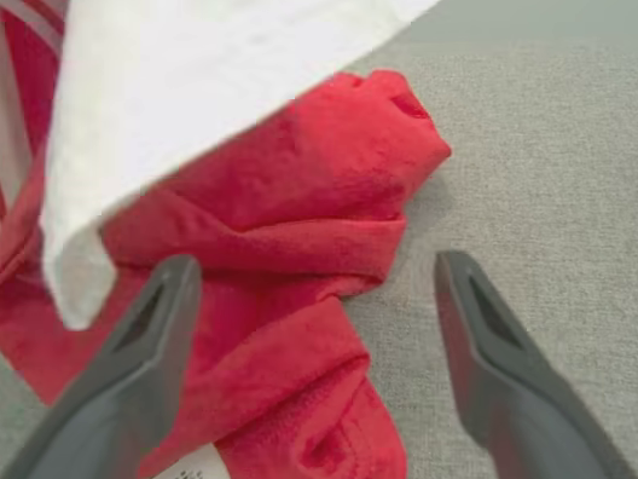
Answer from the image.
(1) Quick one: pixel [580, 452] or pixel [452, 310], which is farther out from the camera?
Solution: pixel [452, 310]
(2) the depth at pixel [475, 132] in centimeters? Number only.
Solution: 31
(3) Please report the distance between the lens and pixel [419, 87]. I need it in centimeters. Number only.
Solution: 36
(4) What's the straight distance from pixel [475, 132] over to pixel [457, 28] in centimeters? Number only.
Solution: 46
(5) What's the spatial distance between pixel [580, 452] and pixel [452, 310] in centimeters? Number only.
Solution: 3
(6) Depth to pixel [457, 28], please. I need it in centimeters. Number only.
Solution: 72
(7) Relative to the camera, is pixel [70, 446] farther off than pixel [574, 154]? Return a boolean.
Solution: false
